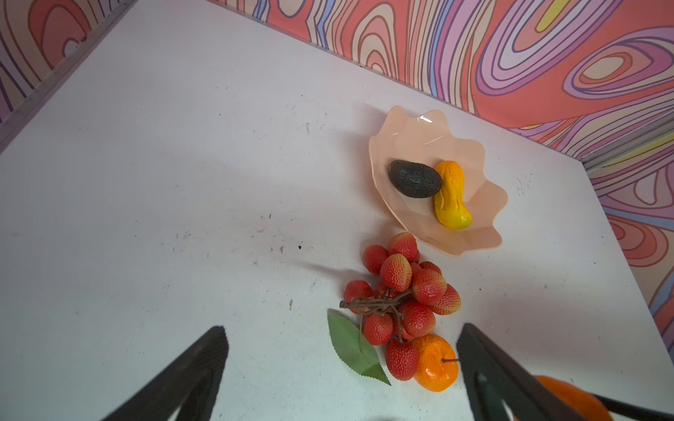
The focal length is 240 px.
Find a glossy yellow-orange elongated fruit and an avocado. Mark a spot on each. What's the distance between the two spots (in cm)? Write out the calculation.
Glossy yellow-orange elongated fruit: at (453, 214), depth: about 37.1 cm
Avocado: at (415, 179), depth: about 37.3 cm
Gap across the image: about 7.8 cm
Depth gap = 37.3 - 37.1 = 0.2 cm
Distance = sqrt(gap across the image^2 + depth gap^2) = sqrt(7.8^2 + 0.2^2) = 7.8 cm
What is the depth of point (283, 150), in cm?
36.7
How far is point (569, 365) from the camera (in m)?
0.386
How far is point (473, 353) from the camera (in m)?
0.085
